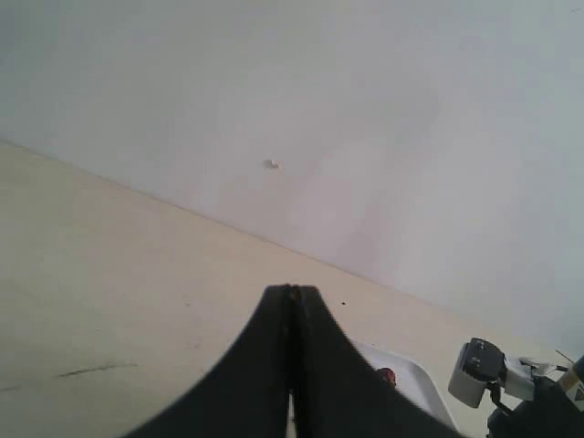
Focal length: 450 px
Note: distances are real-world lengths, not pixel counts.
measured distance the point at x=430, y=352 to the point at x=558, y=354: 45cm.
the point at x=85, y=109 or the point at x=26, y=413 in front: The point at x=26, y=413.
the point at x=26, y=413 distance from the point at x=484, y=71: 67cm.
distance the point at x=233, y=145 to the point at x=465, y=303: 54cm.
